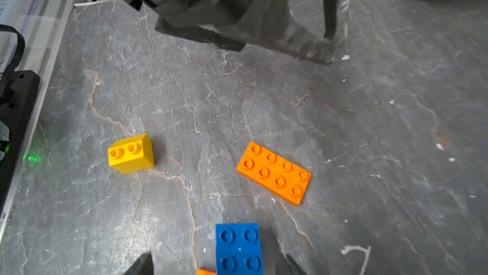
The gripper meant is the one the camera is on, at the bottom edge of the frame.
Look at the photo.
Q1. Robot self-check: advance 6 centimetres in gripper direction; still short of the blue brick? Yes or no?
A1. no

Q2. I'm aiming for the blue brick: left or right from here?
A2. Going by the photo, right.

